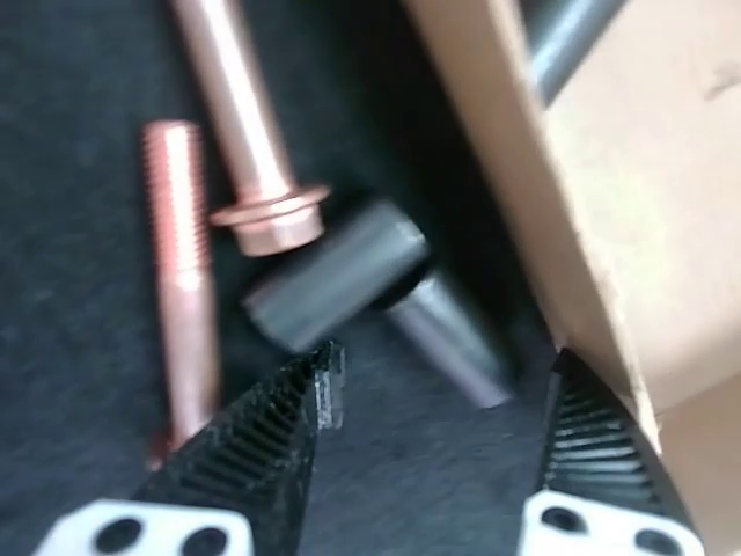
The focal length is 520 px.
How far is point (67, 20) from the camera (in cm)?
8.9
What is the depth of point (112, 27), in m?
0.091
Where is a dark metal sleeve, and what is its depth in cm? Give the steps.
Pixel: (340, 275)
Edge pixels: (314, 245), (360, 309)
Size in pixels = sqrt((360 - 314)**2 + (309 - 245)**2) = 79 px
True size ~ 1.7 cm
Depth = focal length * true size / size in pixels = 520 * 1.7 / 79 = 11.2 cm
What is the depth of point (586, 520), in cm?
7.7
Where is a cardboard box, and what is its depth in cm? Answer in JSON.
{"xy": [616, 184], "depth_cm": 12.5}
